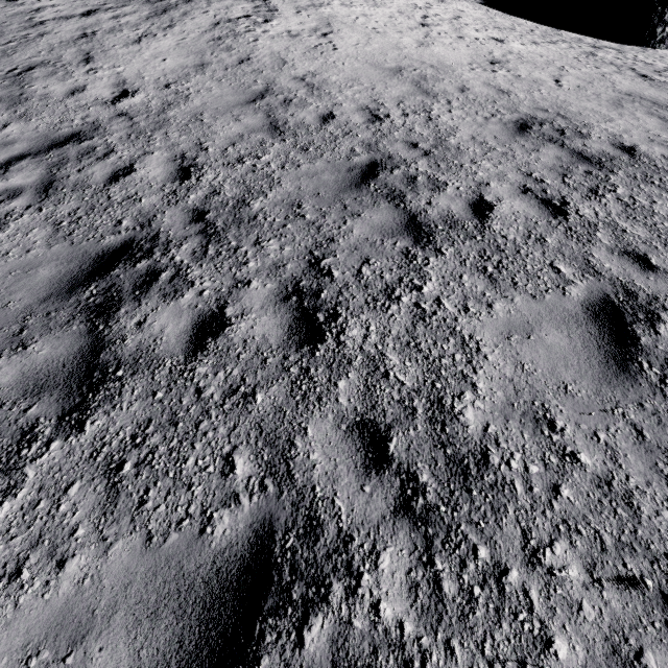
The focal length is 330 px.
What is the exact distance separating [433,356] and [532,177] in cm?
428

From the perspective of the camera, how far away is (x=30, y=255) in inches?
172

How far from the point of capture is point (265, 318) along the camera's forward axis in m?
3.50

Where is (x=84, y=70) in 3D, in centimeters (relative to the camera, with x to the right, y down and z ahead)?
(-613, -647, 820)

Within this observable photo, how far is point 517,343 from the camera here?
3.25 meters

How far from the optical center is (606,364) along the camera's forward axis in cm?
310

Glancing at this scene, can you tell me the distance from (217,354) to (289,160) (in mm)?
4256

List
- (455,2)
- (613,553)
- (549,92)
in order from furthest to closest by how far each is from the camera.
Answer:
1. (455,2)
2. (549,92)
3. (613,553)

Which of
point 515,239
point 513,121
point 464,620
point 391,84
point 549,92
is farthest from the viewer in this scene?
point 549,92

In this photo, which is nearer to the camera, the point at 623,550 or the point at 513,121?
the point at 623,550

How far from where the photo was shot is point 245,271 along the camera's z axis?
400 cm

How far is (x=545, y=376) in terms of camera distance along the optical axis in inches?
119

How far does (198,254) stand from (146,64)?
790cm

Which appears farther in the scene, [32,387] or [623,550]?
[32,387]

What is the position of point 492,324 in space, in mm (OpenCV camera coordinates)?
(1616, -101, 3414)

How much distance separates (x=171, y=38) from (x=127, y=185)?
24.8ft

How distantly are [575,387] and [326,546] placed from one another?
248cm

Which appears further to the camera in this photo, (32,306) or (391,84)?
(391,84)

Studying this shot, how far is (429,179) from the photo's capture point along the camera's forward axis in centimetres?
539

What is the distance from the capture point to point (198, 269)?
4055 mm

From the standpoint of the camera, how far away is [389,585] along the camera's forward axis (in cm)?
205

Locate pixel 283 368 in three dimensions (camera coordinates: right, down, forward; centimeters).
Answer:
(-47, 32, 309)

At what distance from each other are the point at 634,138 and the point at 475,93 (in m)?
3.63
